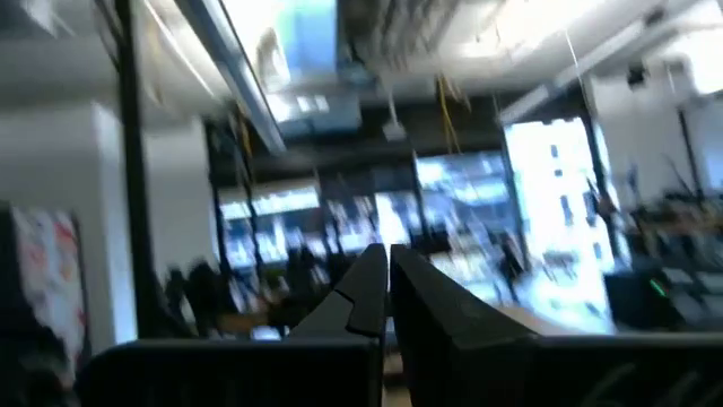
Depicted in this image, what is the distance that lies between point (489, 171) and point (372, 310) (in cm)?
461.3

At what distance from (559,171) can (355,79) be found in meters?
2.56

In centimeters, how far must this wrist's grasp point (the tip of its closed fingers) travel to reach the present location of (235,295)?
332.1

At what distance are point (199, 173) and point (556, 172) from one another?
155.61 inches

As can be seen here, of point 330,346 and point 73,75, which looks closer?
point 330,346

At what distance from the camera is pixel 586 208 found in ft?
13.45

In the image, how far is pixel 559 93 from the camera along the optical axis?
427.5 centimetres

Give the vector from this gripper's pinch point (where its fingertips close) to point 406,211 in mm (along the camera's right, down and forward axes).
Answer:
(541, 95, 4185)

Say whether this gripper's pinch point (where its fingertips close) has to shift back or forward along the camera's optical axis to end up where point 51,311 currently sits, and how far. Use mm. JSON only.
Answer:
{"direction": "forward", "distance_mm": 1559}

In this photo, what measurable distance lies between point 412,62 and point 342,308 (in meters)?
4.04

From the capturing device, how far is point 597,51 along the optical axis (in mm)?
3776

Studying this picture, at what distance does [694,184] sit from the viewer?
364.4cm

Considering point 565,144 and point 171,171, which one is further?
point 565,144

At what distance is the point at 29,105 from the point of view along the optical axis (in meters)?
3.00

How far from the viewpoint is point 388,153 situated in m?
4.43

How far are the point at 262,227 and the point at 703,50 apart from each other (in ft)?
16.16

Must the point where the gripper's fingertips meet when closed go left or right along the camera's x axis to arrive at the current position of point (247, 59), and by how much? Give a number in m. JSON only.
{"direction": "left", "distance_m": 0.962}

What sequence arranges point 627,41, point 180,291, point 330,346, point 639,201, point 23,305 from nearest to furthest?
1. point 330,346
2. point 23,305
3. point 180,291
4. point 627,41
5. point 639,201

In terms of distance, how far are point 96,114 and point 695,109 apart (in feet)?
18.59

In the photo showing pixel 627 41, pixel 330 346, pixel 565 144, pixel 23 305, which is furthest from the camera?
pixel 565 144

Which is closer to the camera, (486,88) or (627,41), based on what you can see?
(627,41)

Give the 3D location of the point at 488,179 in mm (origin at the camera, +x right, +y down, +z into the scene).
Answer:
(1545, -273, 4376)

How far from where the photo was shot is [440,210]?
4318 millimetres

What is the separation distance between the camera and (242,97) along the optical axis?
3.42m

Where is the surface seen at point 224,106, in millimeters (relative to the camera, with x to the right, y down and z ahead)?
(-1421, -1008, 3891)

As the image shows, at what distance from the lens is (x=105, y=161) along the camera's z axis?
300.5cm

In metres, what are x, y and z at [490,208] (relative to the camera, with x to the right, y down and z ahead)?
(1.550, 0.074, 4.317)
